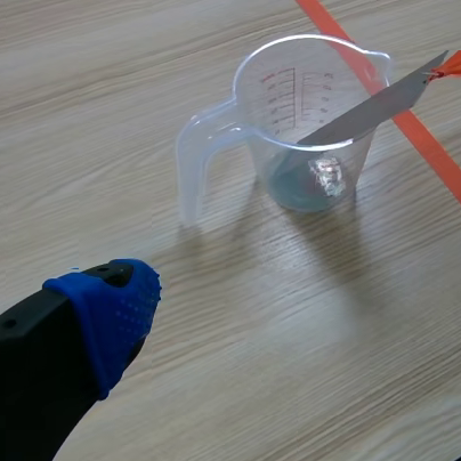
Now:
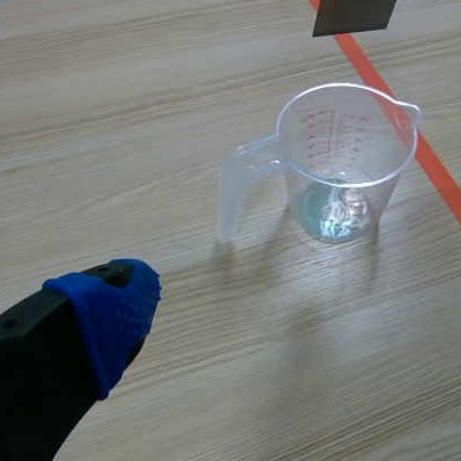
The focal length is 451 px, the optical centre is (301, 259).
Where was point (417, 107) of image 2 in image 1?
[386, 55]
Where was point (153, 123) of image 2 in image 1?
[97, 102]
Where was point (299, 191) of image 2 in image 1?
[267, 160]
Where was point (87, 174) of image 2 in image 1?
[28, 165]
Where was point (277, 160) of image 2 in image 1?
[238, 127]
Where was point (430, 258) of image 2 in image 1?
[414, 220]
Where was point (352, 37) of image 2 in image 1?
out of view
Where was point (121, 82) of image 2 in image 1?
[56, 60]
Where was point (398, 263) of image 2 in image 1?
[381, 228]
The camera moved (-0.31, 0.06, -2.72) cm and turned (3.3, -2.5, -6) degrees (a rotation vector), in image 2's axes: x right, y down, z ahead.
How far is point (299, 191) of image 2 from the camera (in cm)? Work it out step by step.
Match in image 1: (267, 160)
Lens distortion: small
Corrected for the turn = (267, 160) rotated by (-3.3, 2.5, 6) degrees = (296, 185)
Disparity in y = 185 − 191 = -6 px, too small to triangulate
Depth by eye ≈ 30.2 cm
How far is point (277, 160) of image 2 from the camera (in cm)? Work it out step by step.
Match in image 1: (238, 127)
Lens distortion: small
Corrected for the turn = (238, 127) rotated by (-3.3, 2.5, 6) degrees = (271, 151)
Disparity in y = 151 − 160 = -9 px, too small to triangulate
Depth by eye ≈ 29.8 cm
